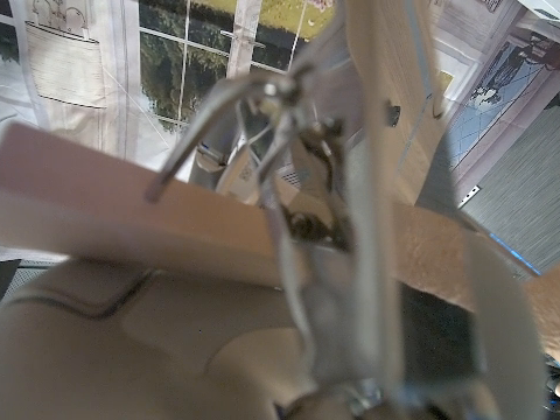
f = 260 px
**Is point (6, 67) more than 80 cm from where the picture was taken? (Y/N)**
N

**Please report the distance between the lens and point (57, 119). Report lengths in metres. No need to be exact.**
0.48 m or so.

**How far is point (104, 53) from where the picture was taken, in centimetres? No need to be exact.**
The depth is 43 cm.

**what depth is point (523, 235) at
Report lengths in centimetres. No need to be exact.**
169 cm from the camera.

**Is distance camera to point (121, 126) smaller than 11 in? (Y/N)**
N

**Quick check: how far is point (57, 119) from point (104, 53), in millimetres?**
Best guess: 162 mm.

